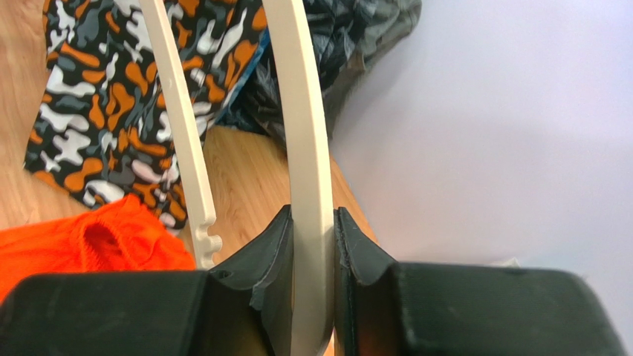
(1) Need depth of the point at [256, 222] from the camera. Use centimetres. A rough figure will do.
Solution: That's 61 centimetres.
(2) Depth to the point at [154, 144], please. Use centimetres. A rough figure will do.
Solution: 39 centimetres or so.
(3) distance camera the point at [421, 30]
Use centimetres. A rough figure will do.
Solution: Maybe 65 centimetres.
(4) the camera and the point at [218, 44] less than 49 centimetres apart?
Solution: Yep.
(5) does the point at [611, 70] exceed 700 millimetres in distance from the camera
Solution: Nope.
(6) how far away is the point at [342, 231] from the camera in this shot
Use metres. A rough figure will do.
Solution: Roughly 0.11 metres from the viewpoint.
